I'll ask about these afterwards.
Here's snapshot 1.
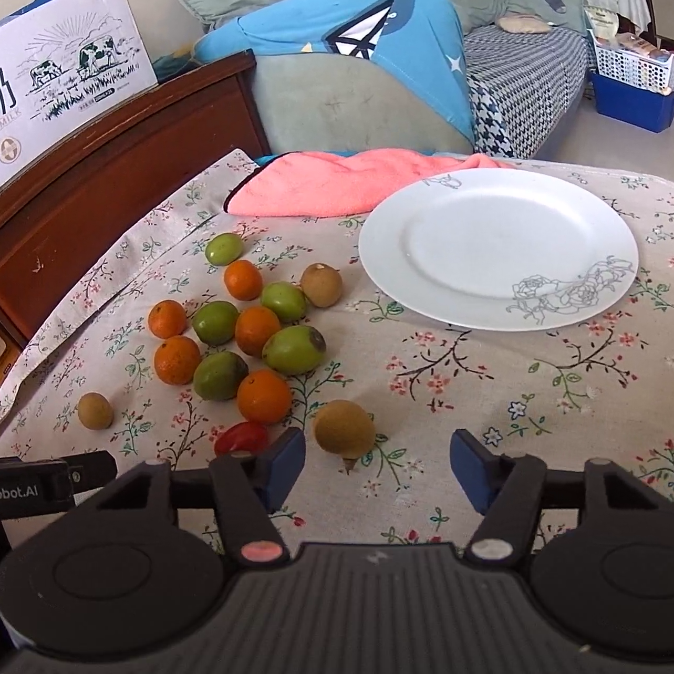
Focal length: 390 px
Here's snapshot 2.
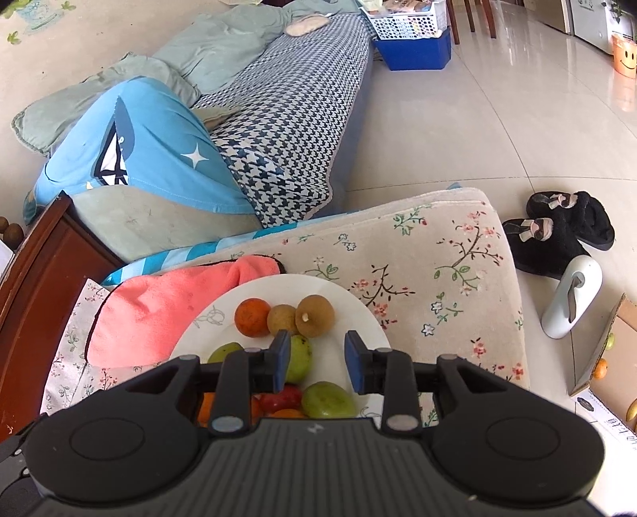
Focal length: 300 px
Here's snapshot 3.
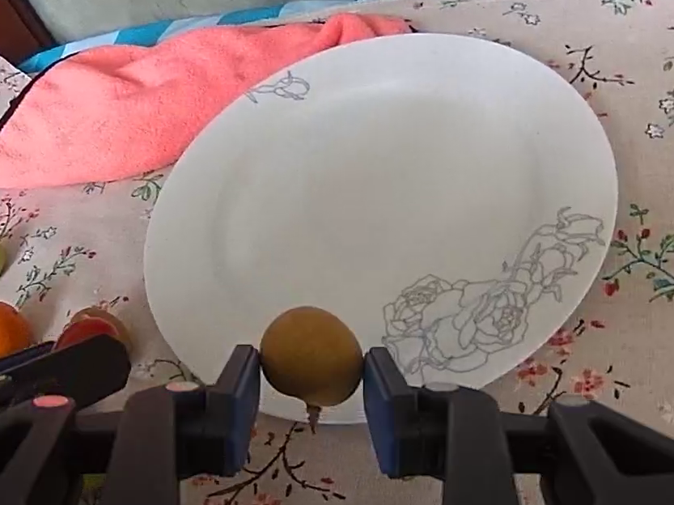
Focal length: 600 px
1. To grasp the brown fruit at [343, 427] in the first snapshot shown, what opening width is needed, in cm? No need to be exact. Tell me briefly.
I'd put it at 3 cm.
